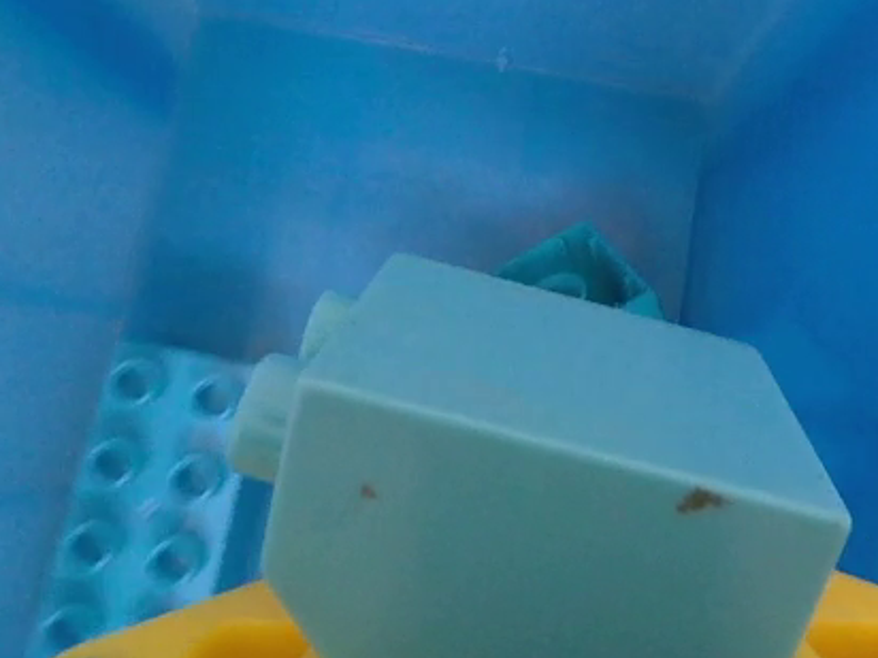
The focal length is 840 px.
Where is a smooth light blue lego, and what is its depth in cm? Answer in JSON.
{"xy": [143, 544], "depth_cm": 16.4}
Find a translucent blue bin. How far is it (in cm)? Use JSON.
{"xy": [244, 28], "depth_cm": 19.2}
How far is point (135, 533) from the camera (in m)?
0.164
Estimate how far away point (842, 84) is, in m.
0.122
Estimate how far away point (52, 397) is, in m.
0.155
